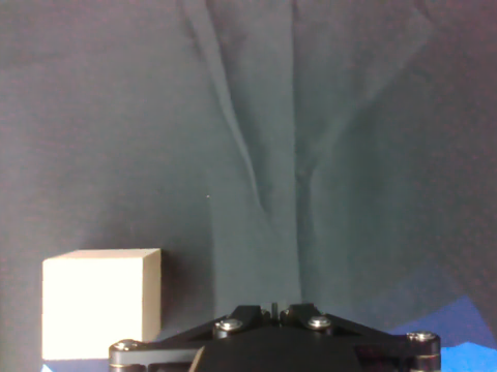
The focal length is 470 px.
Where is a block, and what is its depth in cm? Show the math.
Pixel: (100, 303)
Opposite edges: (41, 304), (161, 304)
Apparent size = 161 - 41 = 120 px
Actual size ≈ 7.7 cm
Distance from the camera = focal length · actual size / apparent size = 470 · 7.7 / 120 = 30.2 cm
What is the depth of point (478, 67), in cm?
37.2
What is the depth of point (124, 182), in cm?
35.1
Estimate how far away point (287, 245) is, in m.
0.35
